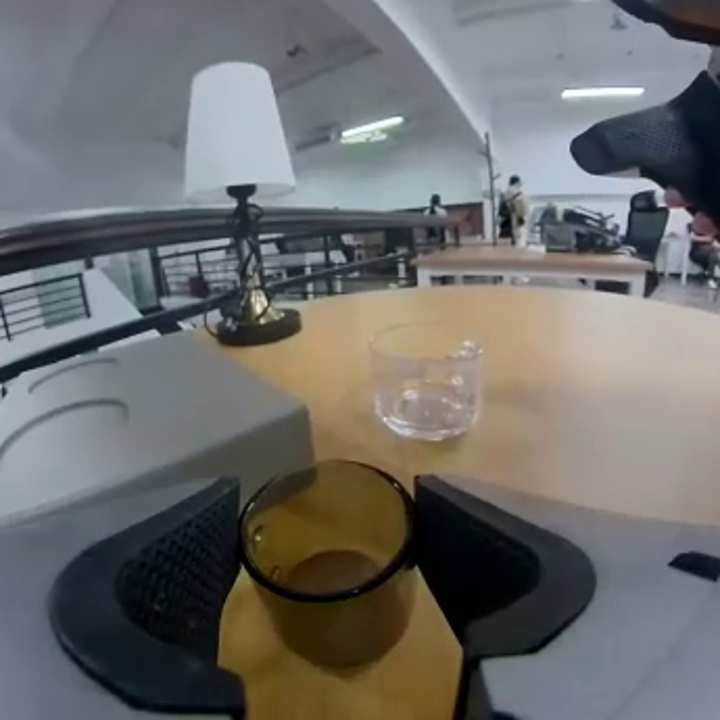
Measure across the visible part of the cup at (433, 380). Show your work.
Real size ≈ 6.5 cm
Endpoints: (374, 380), (481, 380)
Size in pixels = 481 − 374 = 107 px
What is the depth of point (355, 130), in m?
5.399
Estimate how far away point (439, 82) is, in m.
2.133
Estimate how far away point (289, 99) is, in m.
4.476
